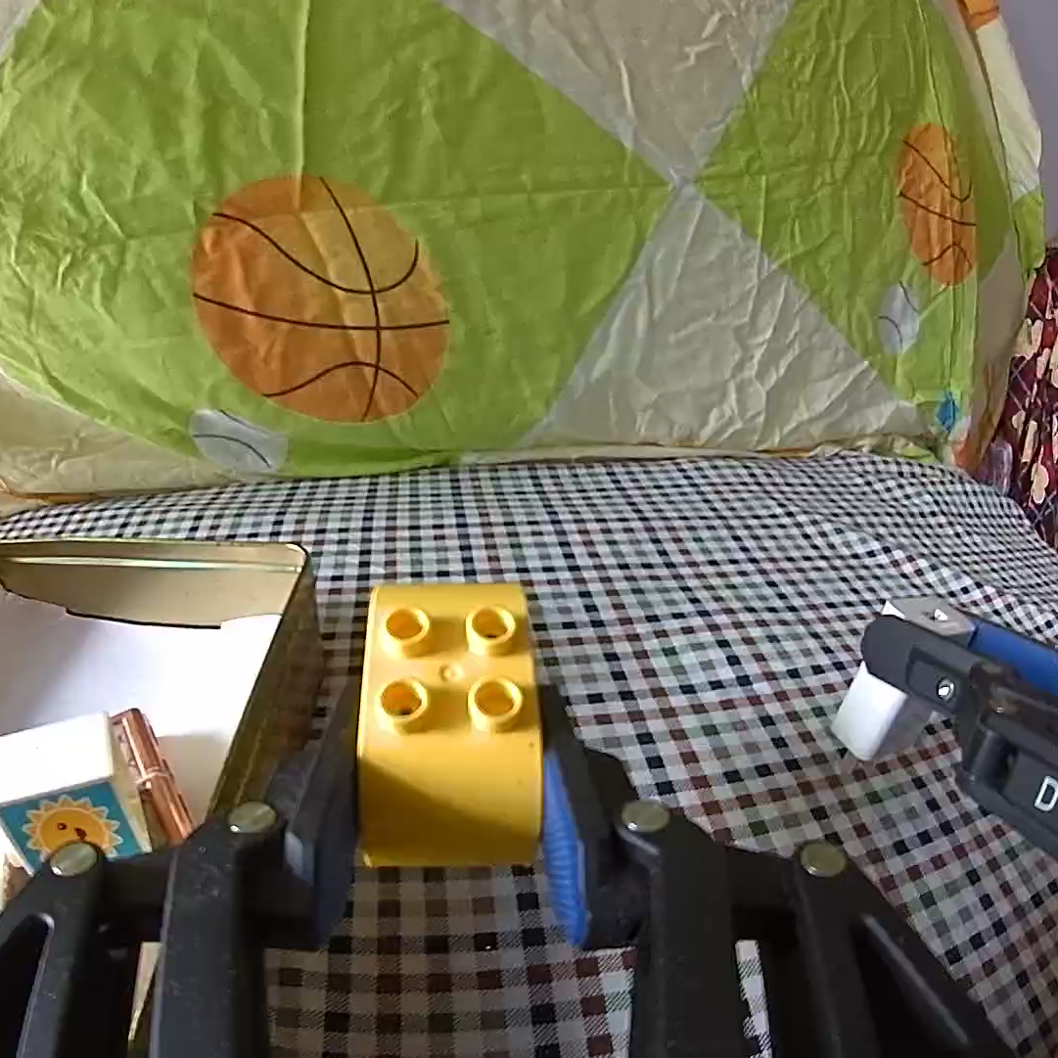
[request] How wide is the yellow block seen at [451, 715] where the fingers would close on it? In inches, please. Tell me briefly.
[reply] Width-wise, the yellow block seen at [451, 715] comes in at 1.2 inches.
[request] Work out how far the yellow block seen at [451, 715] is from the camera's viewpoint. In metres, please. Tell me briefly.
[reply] The yellow block seen at [451, 715] sits 0.099 metres from the camera.
